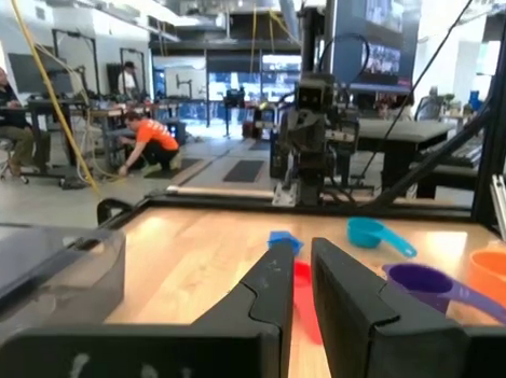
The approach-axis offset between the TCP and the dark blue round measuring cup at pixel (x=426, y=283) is 27.6 centimetres.
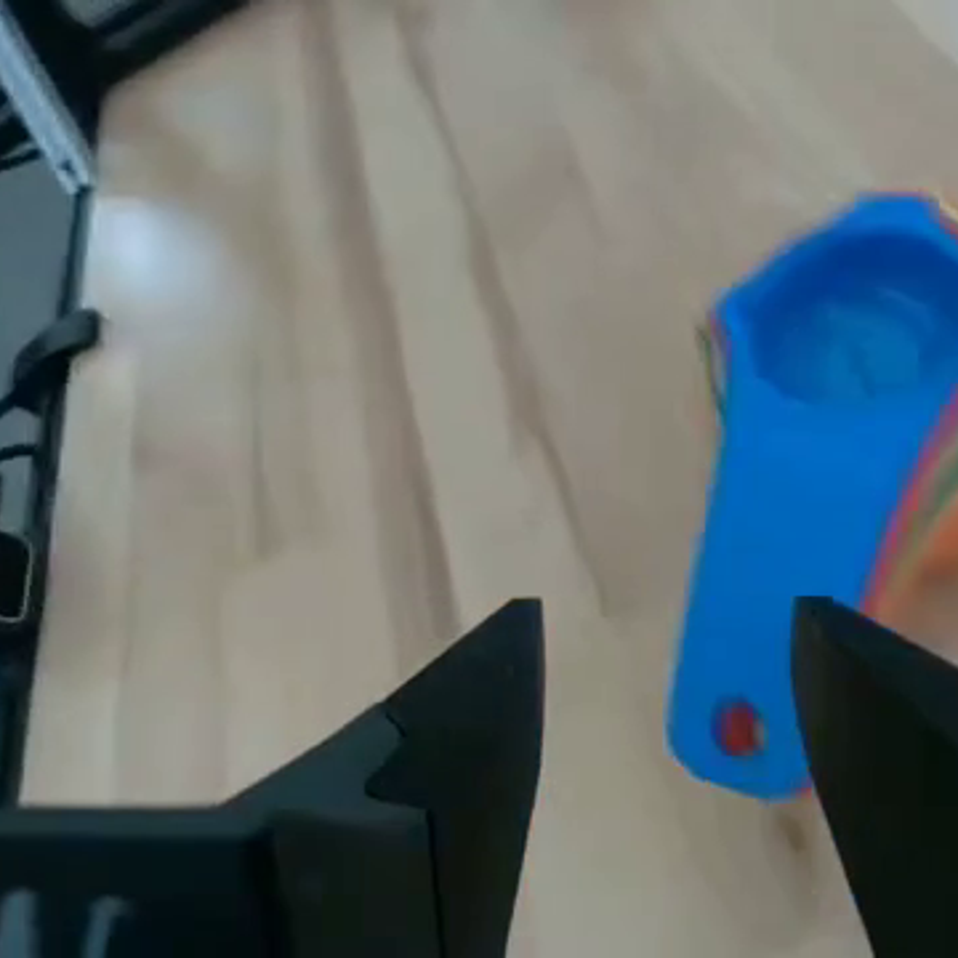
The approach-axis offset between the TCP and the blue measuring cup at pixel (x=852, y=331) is 10.5 centimetres.
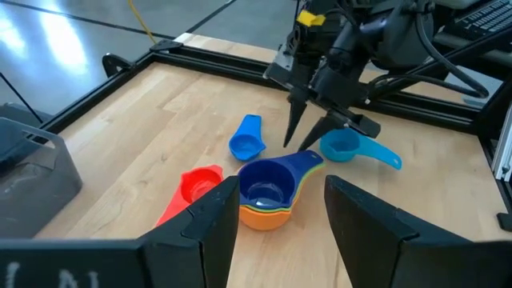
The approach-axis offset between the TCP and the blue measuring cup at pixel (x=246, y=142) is 31.2 centimetres.
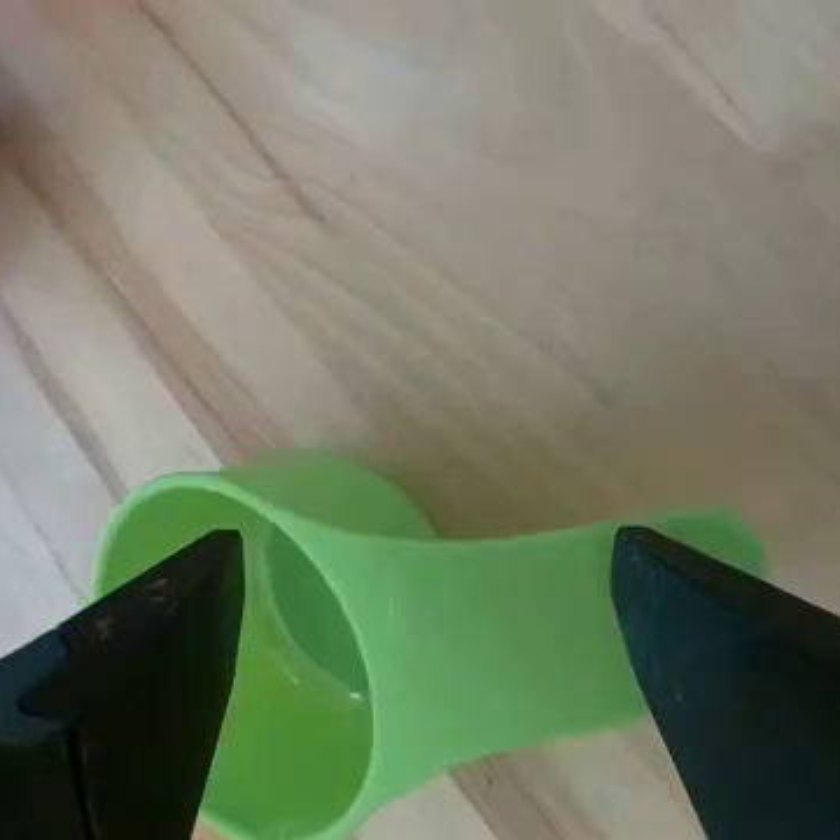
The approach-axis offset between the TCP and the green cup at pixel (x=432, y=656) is 1.3 centimetres.
